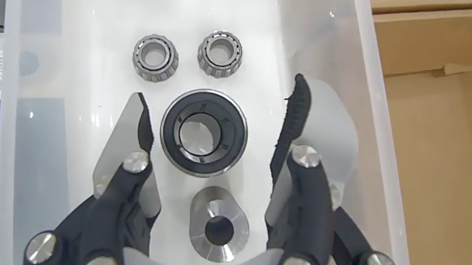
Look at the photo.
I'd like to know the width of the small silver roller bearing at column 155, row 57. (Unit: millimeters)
36 millimeters

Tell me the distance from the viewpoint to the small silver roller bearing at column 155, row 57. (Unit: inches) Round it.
9 inches

